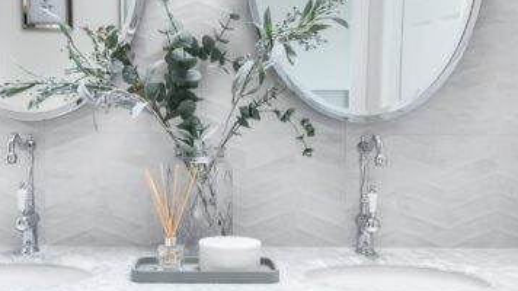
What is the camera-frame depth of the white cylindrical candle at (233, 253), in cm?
164.3
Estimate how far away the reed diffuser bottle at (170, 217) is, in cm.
179.5
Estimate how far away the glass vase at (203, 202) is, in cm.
185.8
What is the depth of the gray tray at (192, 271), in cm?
160.7
